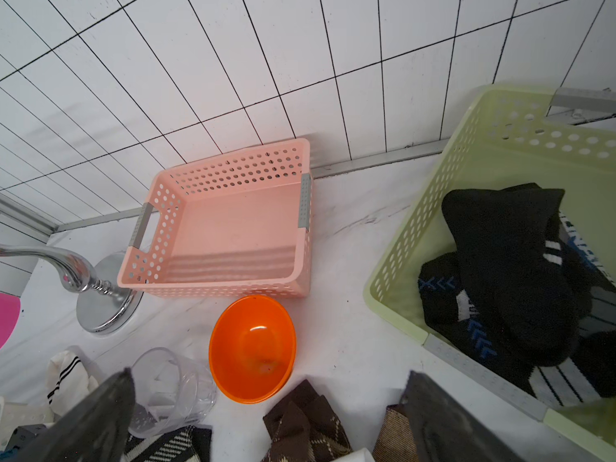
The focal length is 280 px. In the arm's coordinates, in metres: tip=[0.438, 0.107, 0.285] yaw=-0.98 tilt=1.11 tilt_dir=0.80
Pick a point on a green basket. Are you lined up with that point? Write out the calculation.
Green basket: pixel (398, 282)
Going straight down, the gripper lands at: (362, 421)
Offset right in the image: about 0.066 m
Offset up in the image: about 0.131 m
Image right, in the arm's axes = (cos(yaw), sin(yaw)) = (cos(-0.98), sin(-0.98)) = (0.557, -0.830)
Image up, in the arm's axes = (-sin(yaw), cos(yaw)) = (0.830, 0.557)
Move = offset right * image right + offset up * image up = 0.066 * (0.557, -0.830) + 0.131 * (0.830, 0.557) = (0.145, 0.018) m
Target = tip + move = (0.438, 0.107) + (0.145, 0.018) = (0.583, 0.125) m
Length of the move = sqrt(0.145^2 + 0.018^2) = 0.146 m
Lined up (within 0.02 m)? 0.146 >= 0.02, so no
